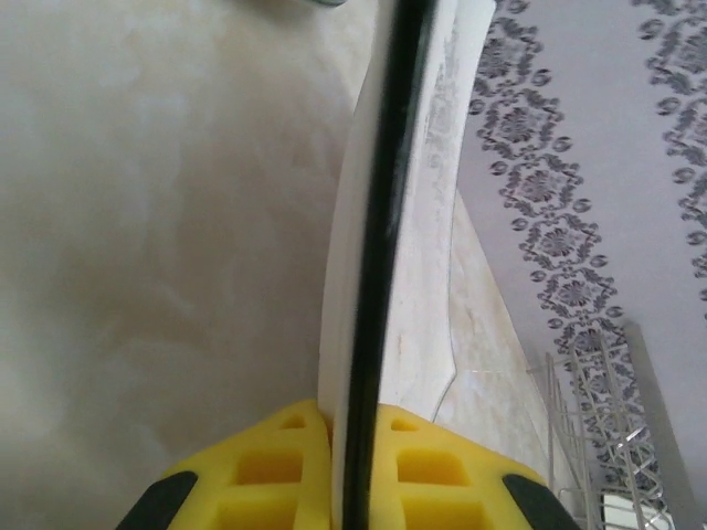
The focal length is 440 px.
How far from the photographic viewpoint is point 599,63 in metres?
0.338

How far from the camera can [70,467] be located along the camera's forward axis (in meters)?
0.094

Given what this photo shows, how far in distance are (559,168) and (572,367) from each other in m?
0.223

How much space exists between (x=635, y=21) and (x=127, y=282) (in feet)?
1.273

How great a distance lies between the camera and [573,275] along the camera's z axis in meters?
0.426

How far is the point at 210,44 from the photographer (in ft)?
0.554

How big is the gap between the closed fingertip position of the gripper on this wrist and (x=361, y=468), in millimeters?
38

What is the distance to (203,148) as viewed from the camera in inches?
5.99

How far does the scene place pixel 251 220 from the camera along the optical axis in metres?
0.164

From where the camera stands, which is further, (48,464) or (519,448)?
(519,448)

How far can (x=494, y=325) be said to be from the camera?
40.8 centimetres

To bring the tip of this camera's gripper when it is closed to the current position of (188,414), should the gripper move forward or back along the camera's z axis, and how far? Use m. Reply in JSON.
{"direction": "forward", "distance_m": 0.027}

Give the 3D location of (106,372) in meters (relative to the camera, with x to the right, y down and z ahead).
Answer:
(-0.059, 0.025, 0.105)

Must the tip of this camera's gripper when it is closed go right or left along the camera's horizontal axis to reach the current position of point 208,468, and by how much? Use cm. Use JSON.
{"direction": "left", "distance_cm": 2.2}

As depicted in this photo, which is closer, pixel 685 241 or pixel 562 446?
pixel 685 241

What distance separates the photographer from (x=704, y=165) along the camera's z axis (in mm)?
346

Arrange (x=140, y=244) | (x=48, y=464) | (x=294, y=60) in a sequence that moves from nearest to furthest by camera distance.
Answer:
(x=48, y=464) → (x=140, y=244) → (x=294, y=60)

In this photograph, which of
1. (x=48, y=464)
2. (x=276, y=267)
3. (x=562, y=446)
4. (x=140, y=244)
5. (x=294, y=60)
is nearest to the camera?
(x=48, y=464)

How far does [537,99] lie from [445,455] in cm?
37.0

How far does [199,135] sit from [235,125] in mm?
22

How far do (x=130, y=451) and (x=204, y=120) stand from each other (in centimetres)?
11.0

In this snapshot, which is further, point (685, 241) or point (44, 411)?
point (685, 241)

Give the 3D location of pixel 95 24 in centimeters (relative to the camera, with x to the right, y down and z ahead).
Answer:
(-7.5, -7.2, 12.8)

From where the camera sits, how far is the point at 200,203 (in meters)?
0.144

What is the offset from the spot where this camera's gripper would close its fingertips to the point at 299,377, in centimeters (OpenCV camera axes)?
(-1.8, 0.7, 7.0)

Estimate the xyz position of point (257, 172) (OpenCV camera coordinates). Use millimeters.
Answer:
(-35, -38, 174)

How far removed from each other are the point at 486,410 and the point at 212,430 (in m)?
0.260
